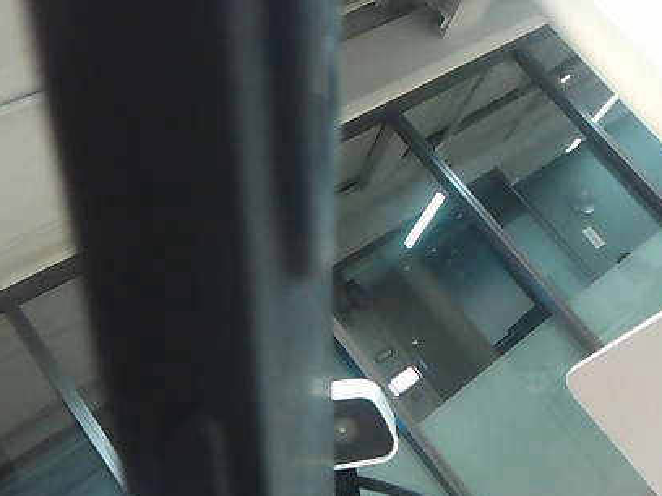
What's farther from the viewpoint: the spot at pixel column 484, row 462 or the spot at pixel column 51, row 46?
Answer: the spot at pixel column 484, row 462
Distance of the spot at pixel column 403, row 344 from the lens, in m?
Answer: 3.51 metres
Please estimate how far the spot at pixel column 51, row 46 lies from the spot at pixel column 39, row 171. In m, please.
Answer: 2.73 metres
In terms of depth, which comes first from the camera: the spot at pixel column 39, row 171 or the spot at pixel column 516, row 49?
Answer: the spot at pixel column 39, row 171
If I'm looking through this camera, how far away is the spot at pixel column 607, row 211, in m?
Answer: 3.87 metres
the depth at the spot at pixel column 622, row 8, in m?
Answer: 2.78 metres
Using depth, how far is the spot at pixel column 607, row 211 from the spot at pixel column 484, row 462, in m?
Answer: 1.53 metres
